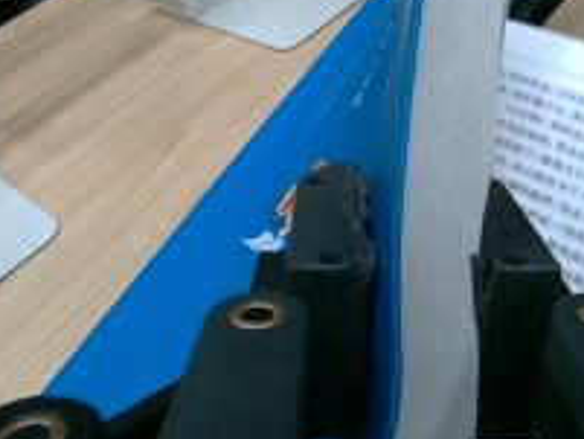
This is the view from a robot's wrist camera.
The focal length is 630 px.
A string stretched from the surface at (422,117) to the surface at (143,123) would measure 11.2 in.
The surface at (111,300) lies at roughly 10.3 in from the camera.
The scene depth at the surface at (143,123) is 13.8 in.
Measured point to point, the surface at (126,193) and the surface at (341,257) are 9.5 in apart.
The scene depth at the surface at (422,88) is 3.4 in.
